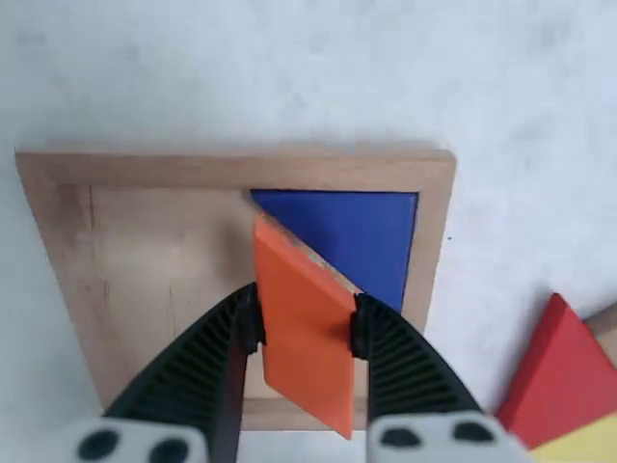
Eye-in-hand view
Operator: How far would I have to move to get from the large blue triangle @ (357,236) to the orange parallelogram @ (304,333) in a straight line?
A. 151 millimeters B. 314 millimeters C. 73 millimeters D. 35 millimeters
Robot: D. 35 millimeters
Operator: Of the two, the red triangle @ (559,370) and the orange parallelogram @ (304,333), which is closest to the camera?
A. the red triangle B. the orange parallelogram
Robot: B. the orange parallelogram
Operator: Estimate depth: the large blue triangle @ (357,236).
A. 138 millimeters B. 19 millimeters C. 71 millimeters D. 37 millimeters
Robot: A. 138 millimeters
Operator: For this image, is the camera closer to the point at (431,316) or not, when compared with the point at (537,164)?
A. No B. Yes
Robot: A. No
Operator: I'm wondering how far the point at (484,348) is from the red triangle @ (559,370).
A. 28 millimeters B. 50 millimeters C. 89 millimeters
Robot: A. 28 millimeters
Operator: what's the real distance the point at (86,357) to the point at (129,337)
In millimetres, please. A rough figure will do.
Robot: 18 millimeters
